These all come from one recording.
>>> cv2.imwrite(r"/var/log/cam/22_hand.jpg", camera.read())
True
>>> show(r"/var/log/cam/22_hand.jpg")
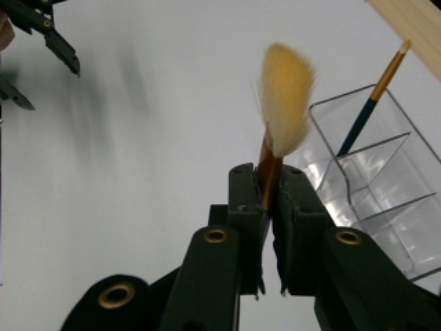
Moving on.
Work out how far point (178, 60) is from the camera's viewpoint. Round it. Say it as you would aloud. Forty centimetres
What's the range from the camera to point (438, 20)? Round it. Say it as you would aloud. Forty centimetres
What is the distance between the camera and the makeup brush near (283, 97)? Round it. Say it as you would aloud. Eight centimetres
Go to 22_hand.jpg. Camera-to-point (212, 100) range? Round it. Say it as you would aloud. Thirty-six centimetres
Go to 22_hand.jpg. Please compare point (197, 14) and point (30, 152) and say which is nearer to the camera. Point (30, 152)
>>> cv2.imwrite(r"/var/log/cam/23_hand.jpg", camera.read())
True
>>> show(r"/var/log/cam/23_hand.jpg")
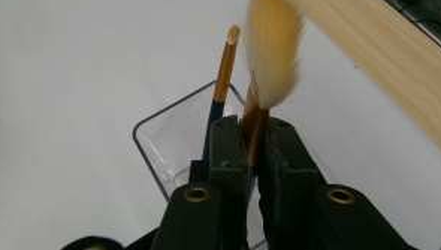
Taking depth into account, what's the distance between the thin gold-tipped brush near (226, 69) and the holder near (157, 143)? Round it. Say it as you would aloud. Six centimetres
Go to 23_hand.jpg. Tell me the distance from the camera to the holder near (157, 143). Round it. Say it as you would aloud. Nineteen centimetres
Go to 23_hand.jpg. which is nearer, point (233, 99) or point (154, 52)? Point (233, 99)
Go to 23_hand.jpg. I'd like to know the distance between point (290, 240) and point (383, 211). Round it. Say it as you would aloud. Twenty-one centimetres
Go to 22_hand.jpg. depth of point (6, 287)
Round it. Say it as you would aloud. Twenty-nine centimetres
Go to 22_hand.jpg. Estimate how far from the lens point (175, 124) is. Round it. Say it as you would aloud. Thirty-five centimetres
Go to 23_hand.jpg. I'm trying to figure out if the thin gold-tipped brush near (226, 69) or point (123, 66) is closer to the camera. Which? The thin gold-tipped brush near (226, 69)
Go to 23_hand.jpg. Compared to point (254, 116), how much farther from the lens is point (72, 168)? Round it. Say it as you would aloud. Nineteen centimetres
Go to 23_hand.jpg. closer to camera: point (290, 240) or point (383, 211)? Point (290, 240)
